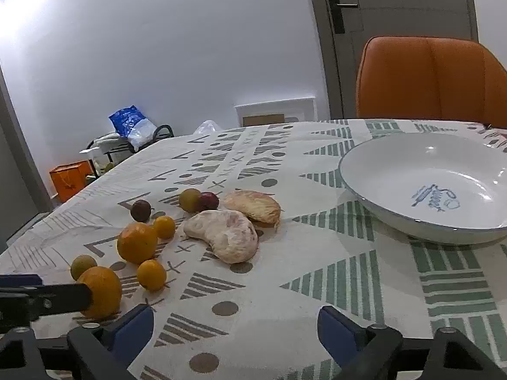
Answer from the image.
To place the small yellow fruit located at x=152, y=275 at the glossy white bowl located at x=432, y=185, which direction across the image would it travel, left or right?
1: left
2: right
2: right
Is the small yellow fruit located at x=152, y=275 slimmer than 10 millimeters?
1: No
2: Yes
1: No
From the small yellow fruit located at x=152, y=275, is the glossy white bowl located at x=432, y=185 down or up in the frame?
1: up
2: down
1: up
